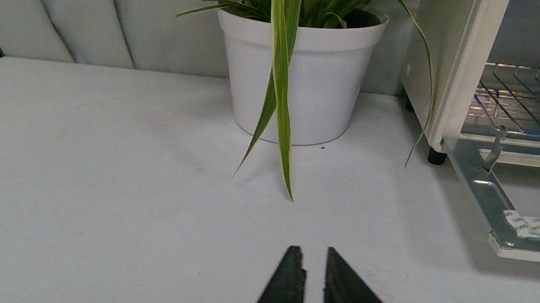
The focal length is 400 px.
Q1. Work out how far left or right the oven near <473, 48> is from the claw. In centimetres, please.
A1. Something like 16.6 centimetres to the right.

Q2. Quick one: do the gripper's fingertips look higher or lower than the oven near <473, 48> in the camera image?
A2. The gripper's fingertips are lower in the camera image.

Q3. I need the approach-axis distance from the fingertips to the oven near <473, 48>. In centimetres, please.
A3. About 27.8 centimetres along the axis.

